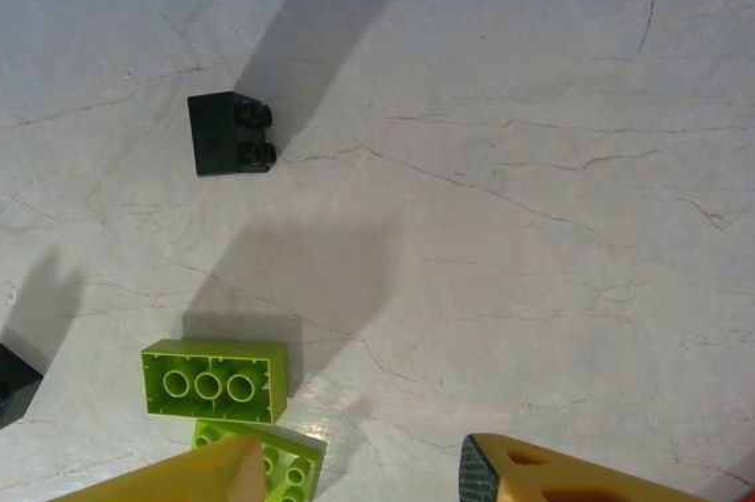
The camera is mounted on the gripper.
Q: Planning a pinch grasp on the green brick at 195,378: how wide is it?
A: 3.5 cm
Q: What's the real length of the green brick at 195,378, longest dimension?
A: 6.6 cm
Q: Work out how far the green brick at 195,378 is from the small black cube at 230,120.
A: 11.7 cm
